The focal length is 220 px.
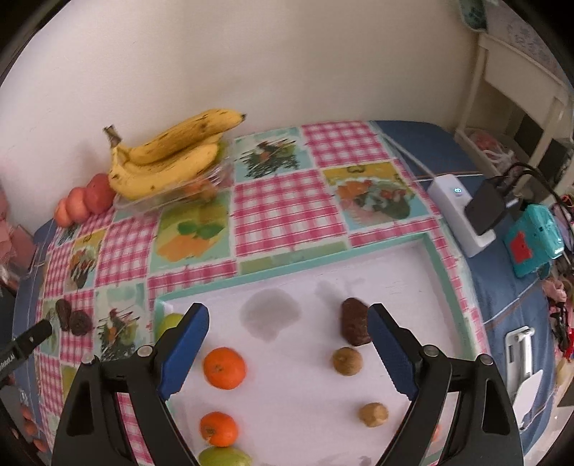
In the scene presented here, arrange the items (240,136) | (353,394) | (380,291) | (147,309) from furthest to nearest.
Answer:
1. (240,136)
2. (147,309)
3. (380,291)
4. (353,394)

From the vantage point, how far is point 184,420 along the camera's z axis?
15.2cm

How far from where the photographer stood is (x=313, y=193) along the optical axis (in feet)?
0.89

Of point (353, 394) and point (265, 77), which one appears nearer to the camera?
point (353, 394)

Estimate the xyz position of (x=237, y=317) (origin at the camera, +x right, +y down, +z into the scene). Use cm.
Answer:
(-4.7, 7.0, 20.4)

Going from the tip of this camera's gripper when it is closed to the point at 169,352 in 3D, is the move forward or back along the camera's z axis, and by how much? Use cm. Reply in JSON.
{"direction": "back", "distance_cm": 6.0}

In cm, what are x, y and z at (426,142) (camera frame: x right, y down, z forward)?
(26.5, -19.5, 31.9)

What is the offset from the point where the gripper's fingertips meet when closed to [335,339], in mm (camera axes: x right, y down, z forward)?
(44, 48, 56)

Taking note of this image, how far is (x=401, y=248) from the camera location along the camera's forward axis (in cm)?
20.9

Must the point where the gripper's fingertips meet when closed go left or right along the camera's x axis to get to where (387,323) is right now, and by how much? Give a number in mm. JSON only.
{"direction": "right", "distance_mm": 44}

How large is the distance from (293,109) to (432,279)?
1.110ft

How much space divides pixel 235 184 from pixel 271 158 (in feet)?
0.23

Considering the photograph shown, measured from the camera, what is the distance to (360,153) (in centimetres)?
30.7

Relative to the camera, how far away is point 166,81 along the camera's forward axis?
242 mm

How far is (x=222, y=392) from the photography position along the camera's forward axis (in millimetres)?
170

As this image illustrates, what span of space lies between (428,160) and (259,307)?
0.35 metres

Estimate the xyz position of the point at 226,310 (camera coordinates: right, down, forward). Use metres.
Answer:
(-0.059, 0.064, 0.207)

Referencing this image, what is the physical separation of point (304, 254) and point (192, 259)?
0.13 meters

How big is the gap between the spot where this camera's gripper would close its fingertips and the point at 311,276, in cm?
8.9

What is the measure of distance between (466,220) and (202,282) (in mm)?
321

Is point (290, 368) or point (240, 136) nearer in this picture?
point (290, 368)

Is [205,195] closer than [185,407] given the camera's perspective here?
No

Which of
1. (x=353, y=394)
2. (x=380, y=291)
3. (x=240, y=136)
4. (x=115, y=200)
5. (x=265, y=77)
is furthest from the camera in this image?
(x=240, y=136)

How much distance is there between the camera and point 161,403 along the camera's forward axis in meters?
0.04

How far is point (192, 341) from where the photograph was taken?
88mm

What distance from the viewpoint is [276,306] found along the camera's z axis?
8.11 inches

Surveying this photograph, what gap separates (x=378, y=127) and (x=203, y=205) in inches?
13.02
